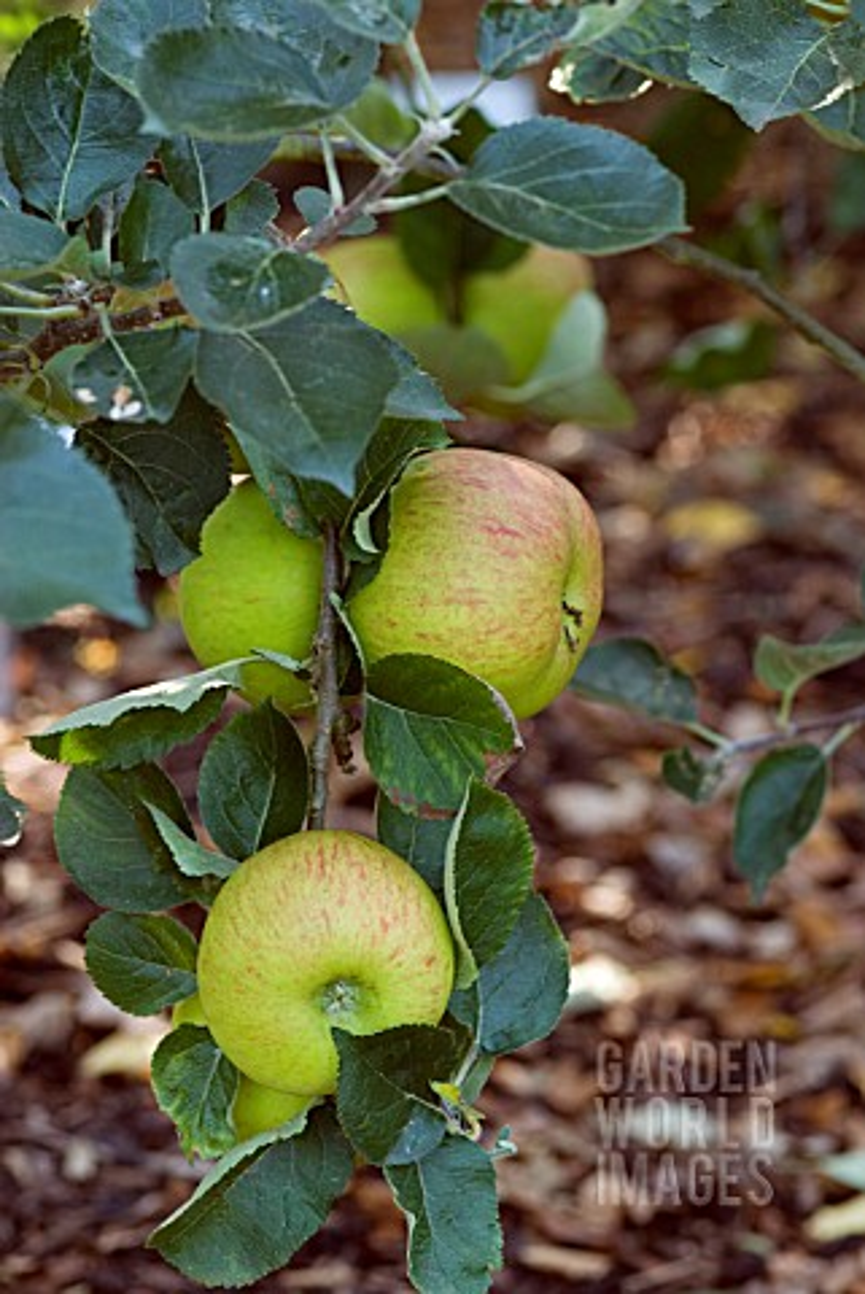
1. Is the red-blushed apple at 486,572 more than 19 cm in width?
no
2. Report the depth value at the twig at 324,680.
Looking through the camera, the twig at 324,680 is about 88.3 cm away.
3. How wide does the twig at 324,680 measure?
The estimated width of the twig at 324,680 is 0.6 cm.
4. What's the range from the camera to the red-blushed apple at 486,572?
The distance from the camera to the red-blushed apple at 486,572 is 87.9 cm.
